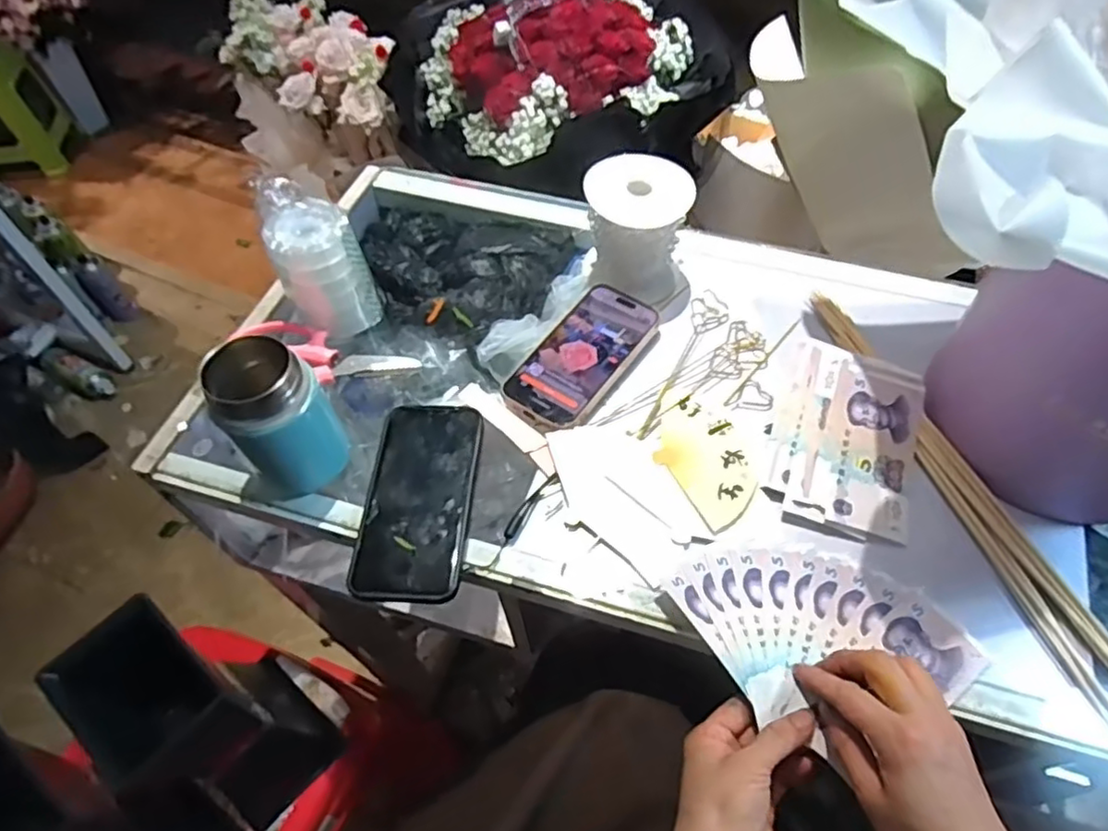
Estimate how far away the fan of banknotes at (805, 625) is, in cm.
43.1
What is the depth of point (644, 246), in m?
0.524
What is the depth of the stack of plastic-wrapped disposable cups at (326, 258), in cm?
54.5
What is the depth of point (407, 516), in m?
0.477
